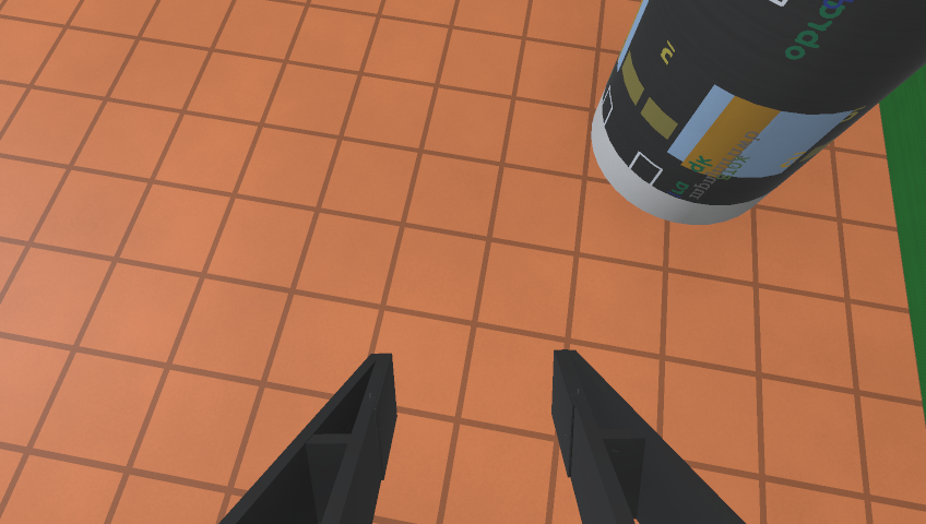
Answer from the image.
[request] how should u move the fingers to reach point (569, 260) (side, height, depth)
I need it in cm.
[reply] 3.3 centimetres to the right, 0.5 centimetres up, 6.8 centimetres forward
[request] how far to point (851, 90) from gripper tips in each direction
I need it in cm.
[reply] 8.4 centimetres to the right, 6.1 centimetres up, 2.4 centimetres forward
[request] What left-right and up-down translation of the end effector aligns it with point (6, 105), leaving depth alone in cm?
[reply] 17.4 centimetres to the left, 5.4 centimetres up
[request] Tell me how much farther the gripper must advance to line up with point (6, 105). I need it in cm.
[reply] 10.2 centimetres
